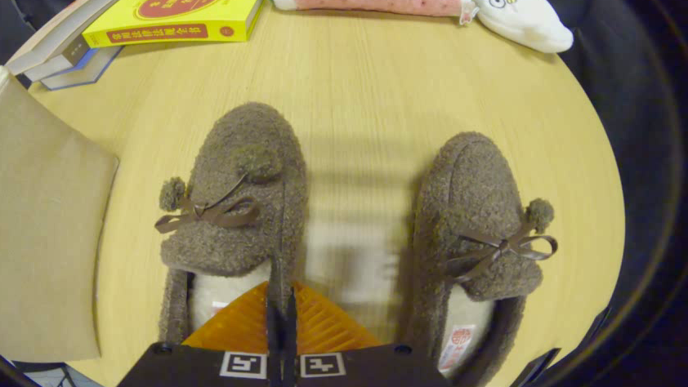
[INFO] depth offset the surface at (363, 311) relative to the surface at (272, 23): -4 inches
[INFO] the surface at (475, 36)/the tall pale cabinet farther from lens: not found
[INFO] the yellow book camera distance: 8 inches
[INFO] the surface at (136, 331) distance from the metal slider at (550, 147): no metal slider visible
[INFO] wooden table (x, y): (364, 82)
